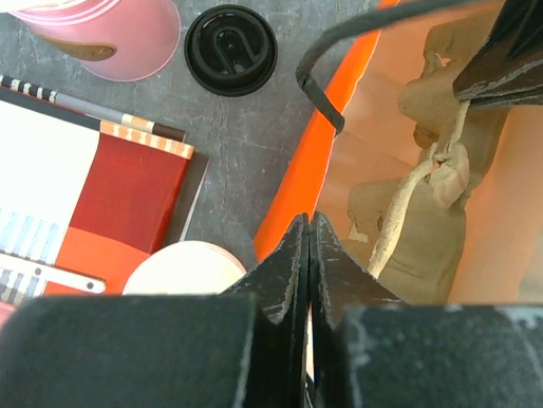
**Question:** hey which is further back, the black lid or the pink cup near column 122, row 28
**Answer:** the black lid

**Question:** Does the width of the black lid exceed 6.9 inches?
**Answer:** no

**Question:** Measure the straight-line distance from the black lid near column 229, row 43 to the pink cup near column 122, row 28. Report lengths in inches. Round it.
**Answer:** 4 inches

